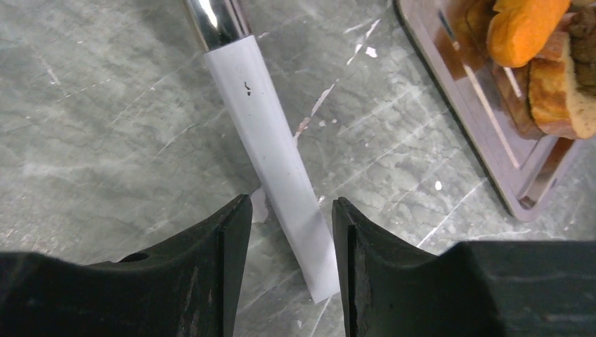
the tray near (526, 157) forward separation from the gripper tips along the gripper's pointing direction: 11.1 cm.
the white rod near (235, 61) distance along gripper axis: 3.1 cm.
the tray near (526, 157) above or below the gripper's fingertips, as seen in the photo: Above.
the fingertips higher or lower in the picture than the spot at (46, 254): Higher.
